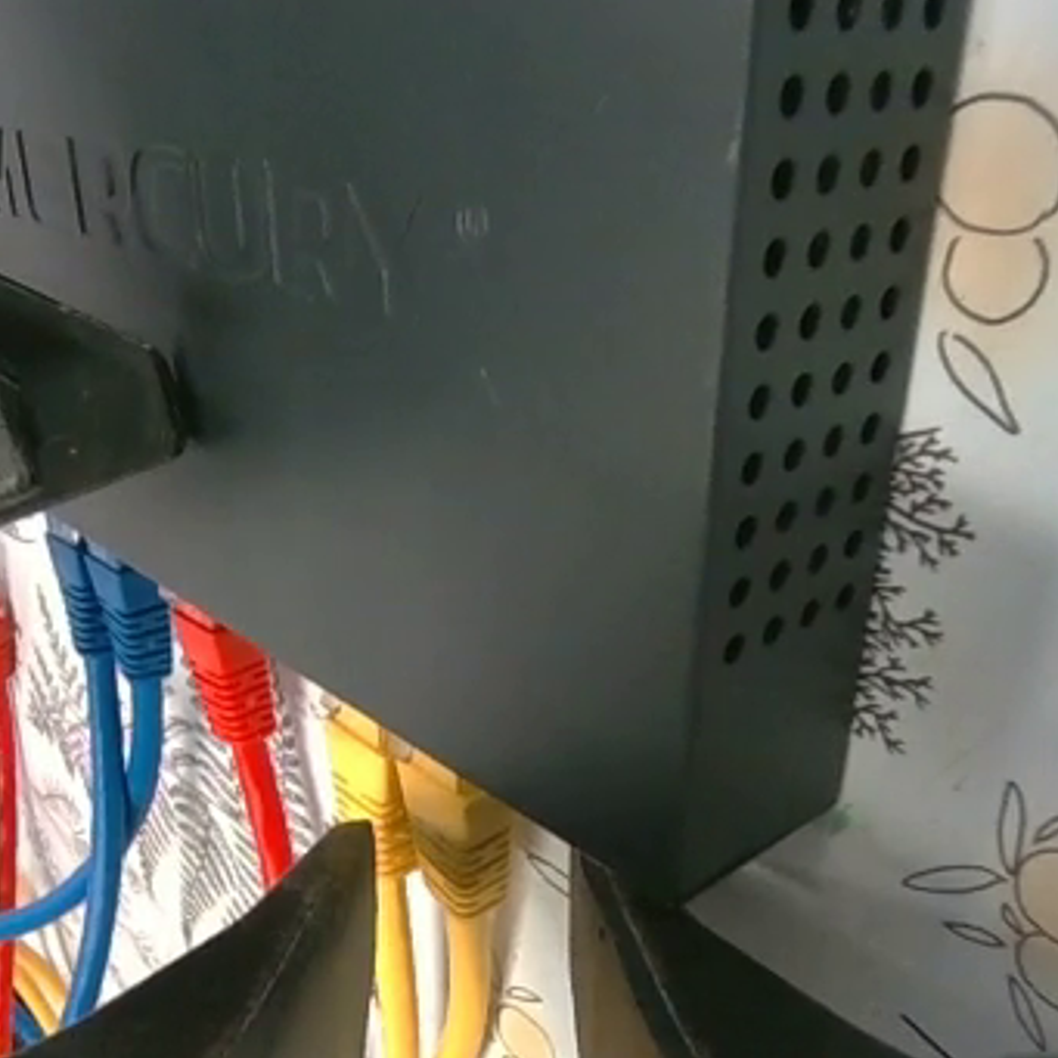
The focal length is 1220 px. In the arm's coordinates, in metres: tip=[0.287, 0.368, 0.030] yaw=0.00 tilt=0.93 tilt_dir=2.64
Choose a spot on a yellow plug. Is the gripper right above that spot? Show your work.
Yellow plug: pixel (463, 826)
Going straight down, the gripper lands at: (470, 850)
Gap right in the picture ≈ 0.000 m
Gap up in the picture ≈ 0.003 m
Picture right, in the arm's axes = (cos(yaw), sin(yaw)) = (cos(0.00), sin(0.00)) = (1.000, 0.000)
Picture up, in the arm's axes = (-sin(yaw), cos(yaw)) = (0.000, 1.000)
Move = gap right × picture right + gap up × picture up = 0.000 × (1.000, 0.000) + 0.003 × (0.000, 1.000) = (0.000, 0.003) m
Goal = tip + move = (0.287, 0.368) + (0.000, 0.003) = (0.287, 0.371) m
Distance to move = √(0.000² + 0.003²) = 0.003 m
Lined up (within 0.02 m)? 0.003 < 0.02, so yes
